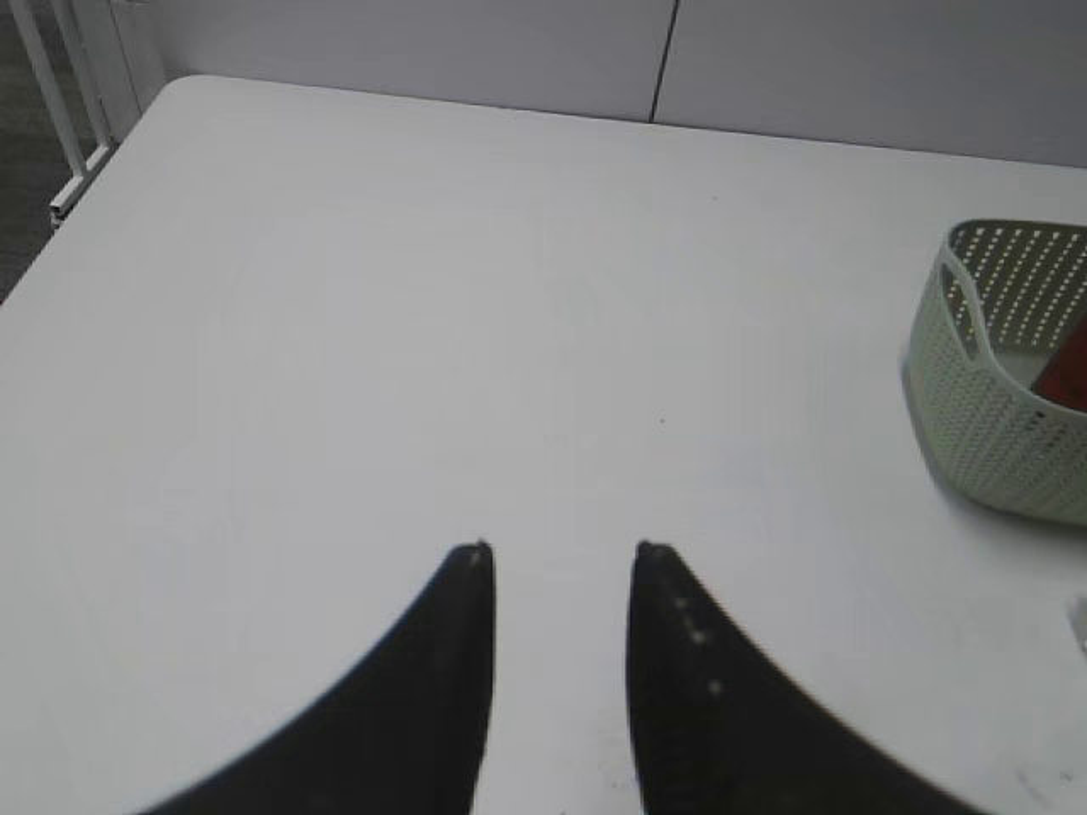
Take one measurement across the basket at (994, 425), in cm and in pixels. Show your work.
Physical size ≈ 15.1 cm
Edges: (994, 219), (994, 508)
Size in the image = 508 - 219 = 289 px
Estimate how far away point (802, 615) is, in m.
0.36
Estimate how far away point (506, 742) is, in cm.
32.3
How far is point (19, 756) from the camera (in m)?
0.32
